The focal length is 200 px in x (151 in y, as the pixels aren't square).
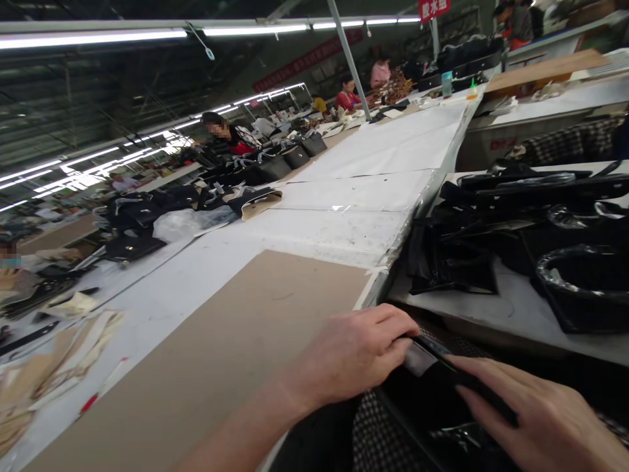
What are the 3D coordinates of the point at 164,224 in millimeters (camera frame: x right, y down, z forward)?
(-686, -76, 1065)

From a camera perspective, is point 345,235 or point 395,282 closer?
point 395,282

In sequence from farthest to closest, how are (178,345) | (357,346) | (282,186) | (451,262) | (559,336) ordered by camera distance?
(282,186) → (178,345) → (451,262) → (559,336) → (357,346)

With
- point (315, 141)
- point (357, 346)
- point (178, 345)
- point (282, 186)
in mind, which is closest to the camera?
point (357, 346)

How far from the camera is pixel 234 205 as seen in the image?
3.554 ft

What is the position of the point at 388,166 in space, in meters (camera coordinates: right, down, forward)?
(0.360, -0.445, 0.933)

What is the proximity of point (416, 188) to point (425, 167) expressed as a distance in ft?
0.786

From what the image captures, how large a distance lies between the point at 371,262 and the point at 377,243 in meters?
0.100

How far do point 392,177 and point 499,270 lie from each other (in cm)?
60.1

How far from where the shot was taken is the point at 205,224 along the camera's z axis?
3.684ft

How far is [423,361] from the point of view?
21.5cm

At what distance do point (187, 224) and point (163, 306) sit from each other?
52.7cm

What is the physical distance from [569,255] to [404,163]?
74.9 cm

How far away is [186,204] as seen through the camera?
1.285 meters

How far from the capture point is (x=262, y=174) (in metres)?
1.451

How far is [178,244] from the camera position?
112.6cm

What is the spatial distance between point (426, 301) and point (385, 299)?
0.105 meters

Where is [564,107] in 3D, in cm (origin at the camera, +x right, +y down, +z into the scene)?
(141.0, -96.2, 94.1)

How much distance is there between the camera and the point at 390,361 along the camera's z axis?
0.608 ft

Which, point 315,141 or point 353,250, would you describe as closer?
point 353,250

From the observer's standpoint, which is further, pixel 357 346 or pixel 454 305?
pixel 454 305

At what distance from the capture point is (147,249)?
4.061 ft

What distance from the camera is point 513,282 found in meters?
0.417
